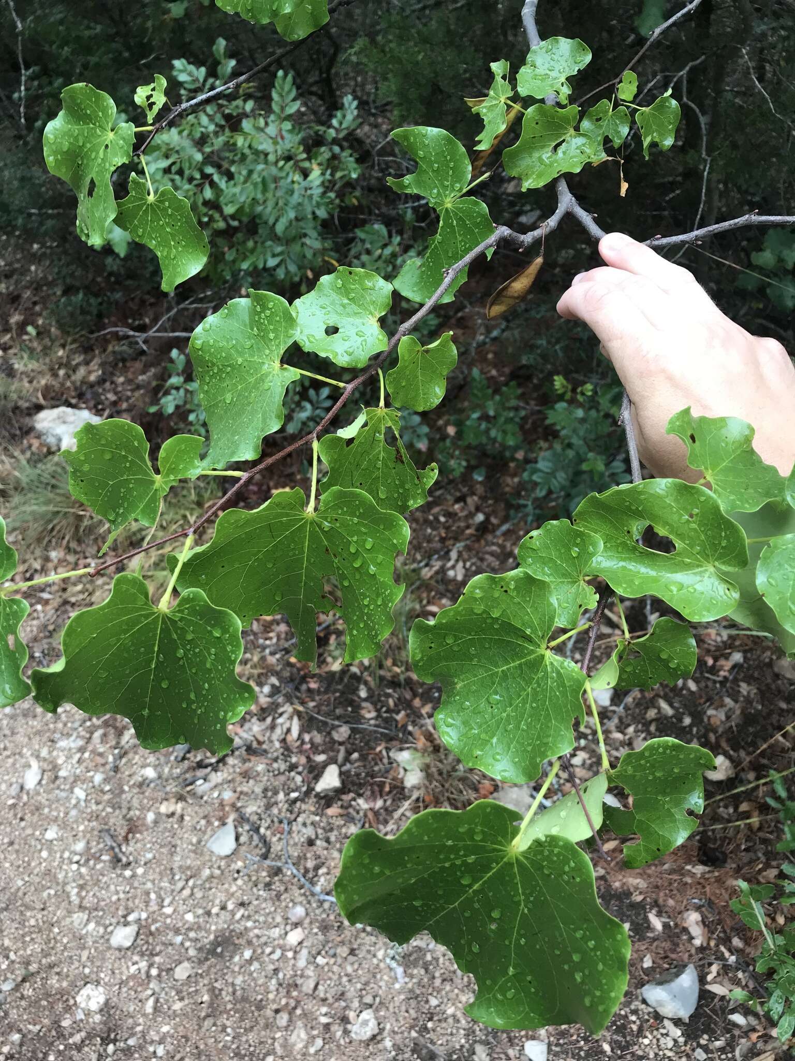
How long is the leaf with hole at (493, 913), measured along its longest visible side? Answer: It's about 0.110m long.
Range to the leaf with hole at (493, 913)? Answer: It's 0.339m away.
